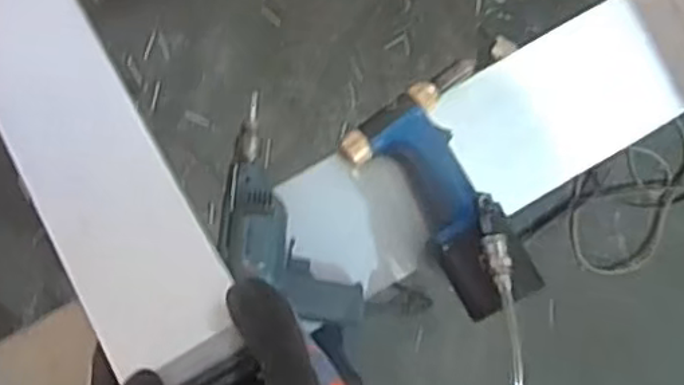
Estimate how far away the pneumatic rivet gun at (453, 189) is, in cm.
79.0
